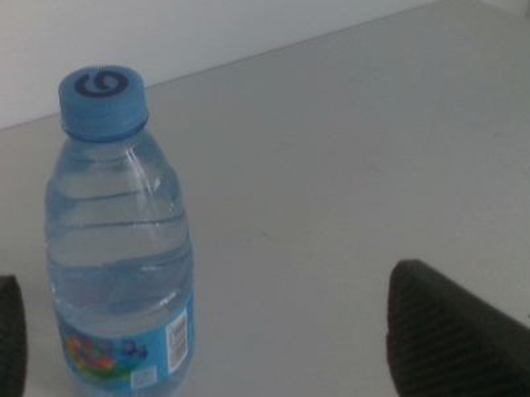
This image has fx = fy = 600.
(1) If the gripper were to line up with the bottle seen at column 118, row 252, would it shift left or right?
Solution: left
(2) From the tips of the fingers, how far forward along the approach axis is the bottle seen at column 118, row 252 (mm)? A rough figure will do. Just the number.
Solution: 98
